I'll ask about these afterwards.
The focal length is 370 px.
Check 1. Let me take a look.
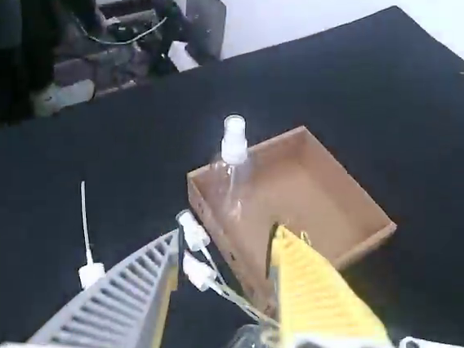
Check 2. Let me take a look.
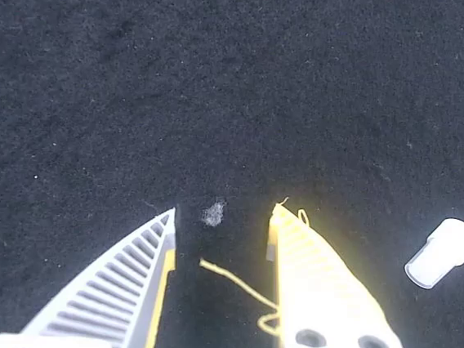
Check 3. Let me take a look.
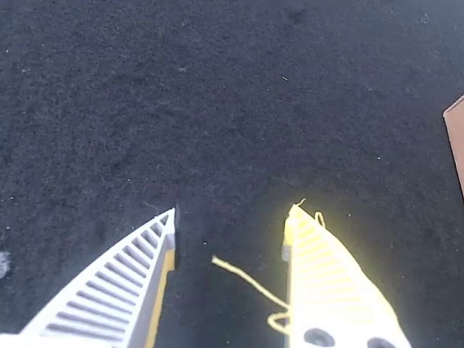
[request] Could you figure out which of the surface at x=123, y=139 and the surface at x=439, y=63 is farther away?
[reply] The surface at x=439, y=63.
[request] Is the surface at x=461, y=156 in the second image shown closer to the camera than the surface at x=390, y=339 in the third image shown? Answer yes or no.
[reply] No.
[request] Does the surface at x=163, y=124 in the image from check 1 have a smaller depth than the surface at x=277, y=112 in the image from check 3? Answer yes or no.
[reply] No.
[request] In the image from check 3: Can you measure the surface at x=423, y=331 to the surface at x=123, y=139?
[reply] 178 mm.
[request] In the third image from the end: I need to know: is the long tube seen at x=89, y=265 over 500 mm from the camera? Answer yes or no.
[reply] No.
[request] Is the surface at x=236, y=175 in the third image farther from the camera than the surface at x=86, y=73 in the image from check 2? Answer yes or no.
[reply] Yes.
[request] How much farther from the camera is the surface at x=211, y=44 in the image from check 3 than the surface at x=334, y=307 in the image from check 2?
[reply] 151 mm.
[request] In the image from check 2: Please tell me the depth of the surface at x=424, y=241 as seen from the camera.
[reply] 218 mm.
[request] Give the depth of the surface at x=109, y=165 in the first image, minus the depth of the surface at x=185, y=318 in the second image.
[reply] 280 mm.
